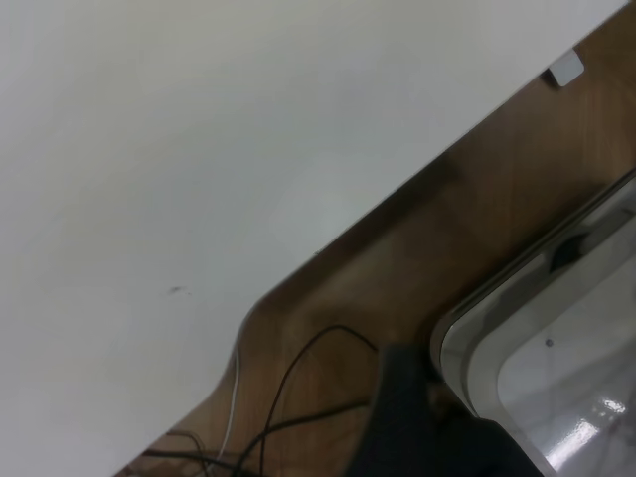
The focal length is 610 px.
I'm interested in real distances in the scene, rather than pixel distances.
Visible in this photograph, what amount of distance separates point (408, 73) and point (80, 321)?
0.252 metres

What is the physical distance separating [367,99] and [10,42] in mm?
227

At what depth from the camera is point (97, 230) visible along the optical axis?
37.0 cm

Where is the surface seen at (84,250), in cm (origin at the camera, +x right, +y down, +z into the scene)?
(-14.4, 0.3, 36.8)

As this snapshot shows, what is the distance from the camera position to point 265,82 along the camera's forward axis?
385 mm

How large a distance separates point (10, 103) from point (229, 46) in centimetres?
13.9

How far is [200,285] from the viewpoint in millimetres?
367

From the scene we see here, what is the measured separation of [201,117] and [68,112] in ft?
0.269

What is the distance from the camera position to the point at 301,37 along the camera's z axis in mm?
390

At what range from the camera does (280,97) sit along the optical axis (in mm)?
384

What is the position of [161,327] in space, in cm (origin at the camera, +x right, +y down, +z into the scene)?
(-9.7, 4.9, 36.4)

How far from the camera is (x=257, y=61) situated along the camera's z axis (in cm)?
38.8

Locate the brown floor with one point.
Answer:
(468, 228)

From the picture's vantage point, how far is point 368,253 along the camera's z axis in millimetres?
513

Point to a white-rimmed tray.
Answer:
[557,357]

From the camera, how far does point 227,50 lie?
38.8 centimetres
